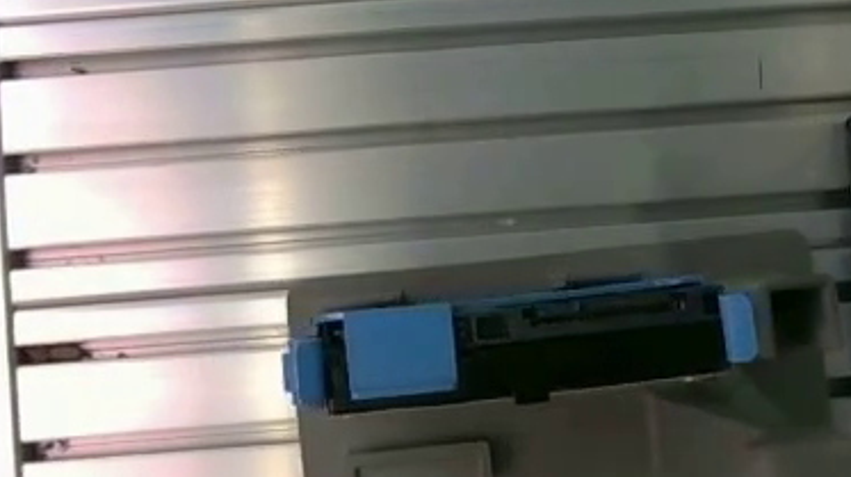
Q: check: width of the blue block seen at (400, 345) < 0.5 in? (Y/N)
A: N
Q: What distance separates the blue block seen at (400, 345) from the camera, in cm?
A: 21.8 cm
